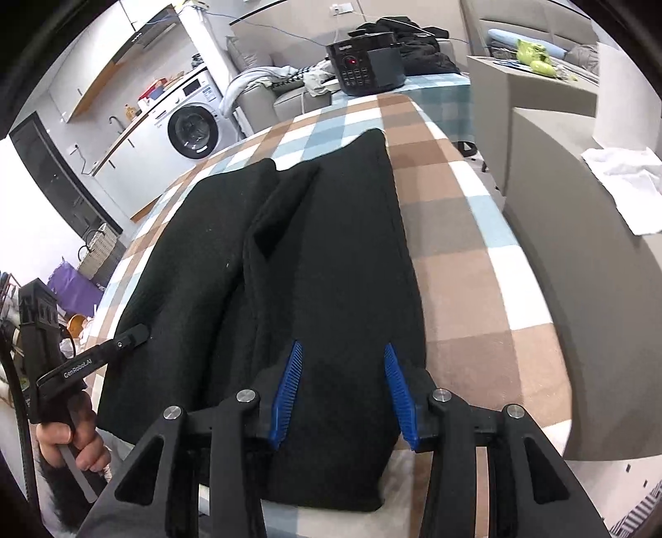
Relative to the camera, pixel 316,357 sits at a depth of 15 cm.
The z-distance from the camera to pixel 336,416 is 13 cm.
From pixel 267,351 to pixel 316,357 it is 3 cm.
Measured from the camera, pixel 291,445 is 12 cm away.
